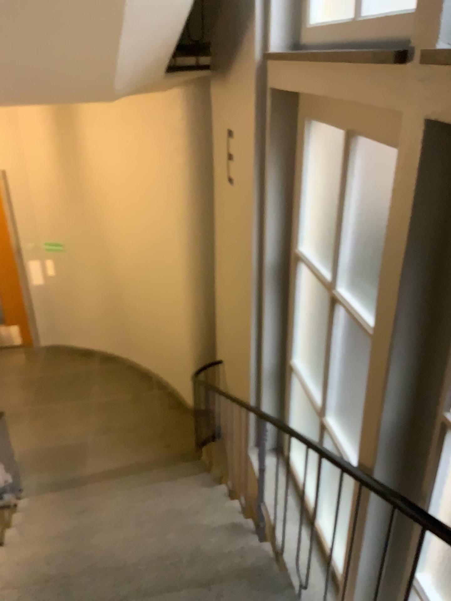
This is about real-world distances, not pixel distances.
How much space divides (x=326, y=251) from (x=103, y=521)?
95.4 inches

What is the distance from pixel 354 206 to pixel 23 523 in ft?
10.5

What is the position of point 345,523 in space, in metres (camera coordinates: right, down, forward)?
(0.51, 0.98, 2.16)

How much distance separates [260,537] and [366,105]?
249cm

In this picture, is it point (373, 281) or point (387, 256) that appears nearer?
point (387, 256)

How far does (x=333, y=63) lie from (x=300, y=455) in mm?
1647

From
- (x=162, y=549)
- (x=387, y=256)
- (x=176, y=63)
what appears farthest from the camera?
(x=176, y=63)

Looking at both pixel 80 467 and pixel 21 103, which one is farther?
pixel 80 467

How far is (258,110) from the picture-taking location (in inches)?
119

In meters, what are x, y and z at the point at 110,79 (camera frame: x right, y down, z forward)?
(-0.74, -1.39, 3.29)

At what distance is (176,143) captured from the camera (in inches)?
183

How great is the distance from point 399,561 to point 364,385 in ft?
2.78

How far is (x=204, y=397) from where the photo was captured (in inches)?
191

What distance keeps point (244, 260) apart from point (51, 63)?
1.88 m

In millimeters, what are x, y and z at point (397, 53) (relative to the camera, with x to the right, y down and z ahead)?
(510, -710, 1504)

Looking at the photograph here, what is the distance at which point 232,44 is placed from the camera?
3.47 metres

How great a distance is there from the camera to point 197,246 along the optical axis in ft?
16.0

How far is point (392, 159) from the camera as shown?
7.05ft

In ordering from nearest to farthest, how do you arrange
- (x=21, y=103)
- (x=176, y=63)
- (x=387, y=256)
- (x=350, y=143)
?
(x=387, y=256) < (x=350, y=143) < (x=21, y=103) < (x=176, y=63)

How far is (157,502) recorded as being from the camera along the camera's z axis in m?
3.78

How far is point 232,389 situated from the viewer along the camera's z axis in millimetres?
4605

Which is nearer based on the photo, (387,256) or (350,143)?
(387,256)

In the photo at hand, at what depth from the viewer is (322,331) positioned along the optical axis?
313 centimetres
